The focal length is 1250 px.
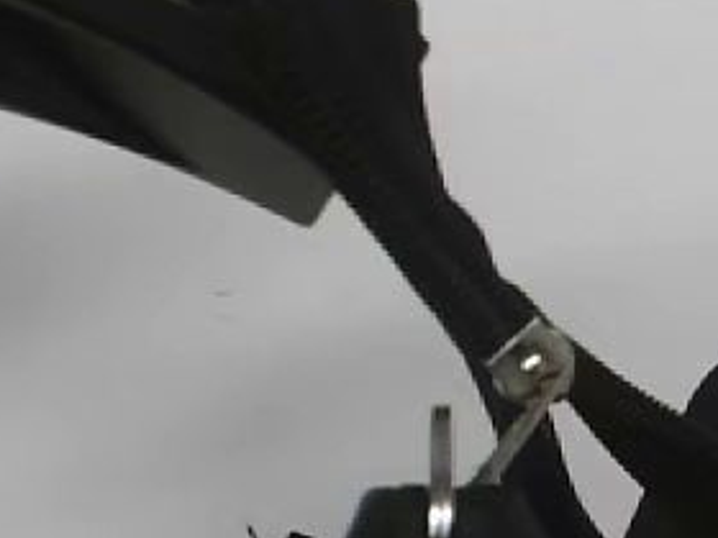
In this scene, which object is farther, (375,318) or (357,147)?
(375,318)

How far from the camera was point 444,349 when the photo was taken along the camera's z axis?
0.41m

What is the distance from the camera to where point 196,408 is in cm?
40.3

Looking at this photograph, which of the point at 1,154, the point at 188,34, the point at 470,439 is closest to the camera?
the point at 188,34

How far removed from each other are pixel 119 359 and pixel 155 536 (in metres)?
0.06

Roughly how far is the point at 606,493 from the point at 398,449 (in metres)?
0.07

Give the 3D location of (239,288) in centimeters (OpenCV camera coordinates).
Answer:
(-4.0, 0.7, 42.9)

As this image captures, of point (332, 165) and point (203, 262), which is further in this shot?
point (203, 262)

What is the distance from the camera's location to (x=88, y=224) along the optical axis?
0.45 metres

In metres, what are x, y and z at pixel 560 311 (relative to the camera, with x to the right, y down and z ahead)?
(0.068, 0.014, 0.421)

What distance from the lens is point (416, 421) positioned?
397mm

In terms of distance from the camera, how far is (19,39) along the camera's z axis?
144 millimetres

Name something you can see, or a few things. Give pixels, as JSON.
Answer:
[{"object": "zipper", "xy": [529, 372]}]

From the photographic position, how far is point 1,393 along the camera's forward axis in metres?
0.41

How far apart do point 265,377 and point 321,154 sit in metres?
0.28

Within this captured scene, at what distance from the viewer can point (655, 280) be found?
0.43m

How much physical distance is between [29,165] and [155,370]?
10.0cm

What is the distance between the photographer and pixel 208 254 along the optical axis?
438 mm
